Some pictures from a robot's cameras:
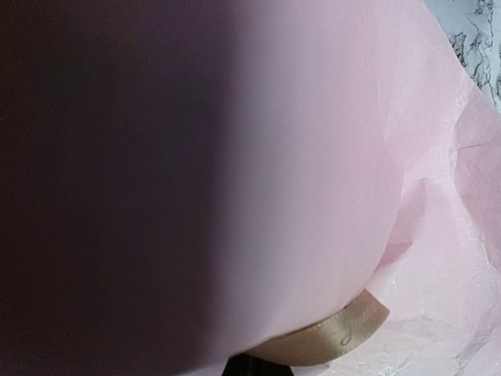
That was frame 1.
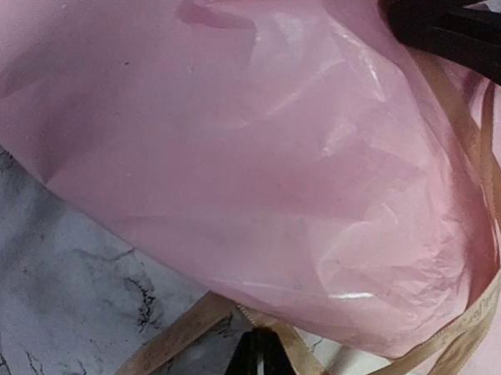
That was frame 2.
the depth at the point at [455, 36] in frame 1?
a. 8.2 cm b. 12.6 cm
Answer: b
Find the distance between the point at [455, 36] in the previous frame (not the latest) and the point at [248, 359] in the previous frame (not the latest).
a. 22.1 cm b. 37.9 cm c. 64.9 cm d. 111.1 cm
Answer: a
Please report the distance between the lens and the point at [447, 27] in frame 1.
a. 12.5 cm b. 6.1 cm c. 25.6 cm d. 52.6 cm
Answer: a
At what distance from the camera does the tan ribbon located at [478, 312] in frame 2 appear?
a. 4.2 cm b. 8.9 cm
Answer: b
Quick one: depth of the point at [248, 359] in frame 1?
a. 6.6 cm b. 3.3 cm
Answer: a
